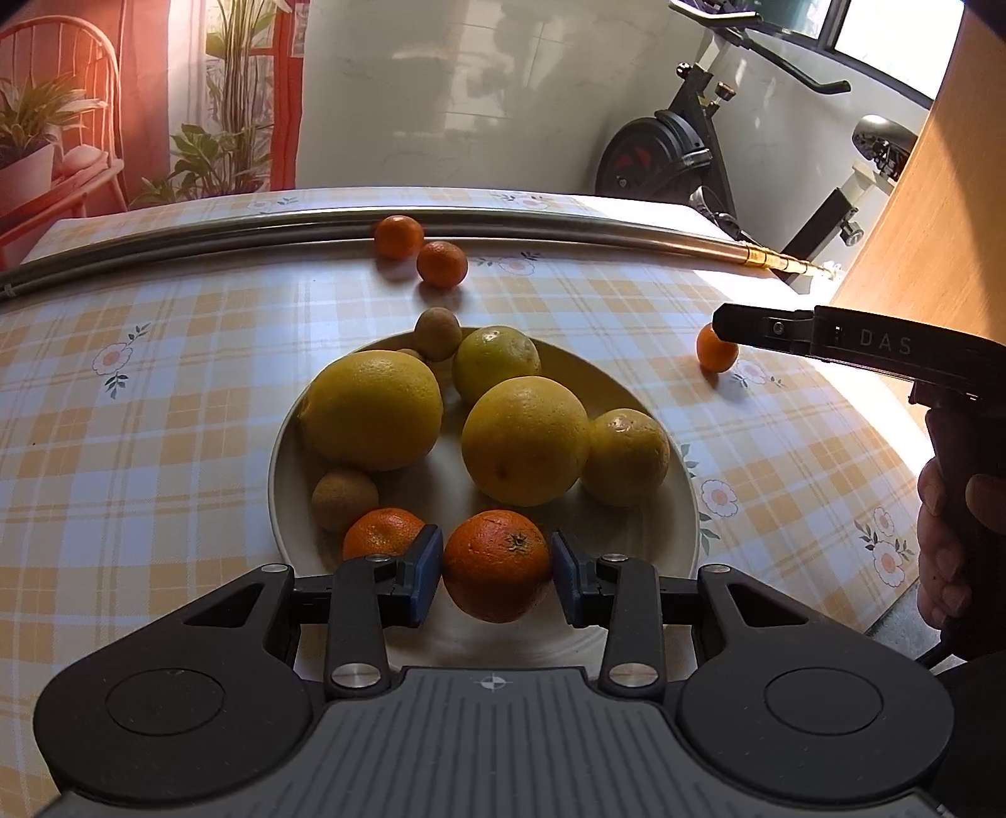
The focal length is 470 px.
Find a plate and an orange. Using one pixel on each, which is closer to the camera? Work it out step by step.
Plate: pixel (681, 521), depth ≈ 21.0 cm
Orange: pixel (497, 562), depth ≈ 13.0 cm
Depths: 13.0 < 21.0
Answer: orange
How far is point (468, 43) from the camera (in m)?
1.049
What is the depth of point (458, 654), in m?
0.165
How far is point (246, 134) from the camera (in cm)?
80.8
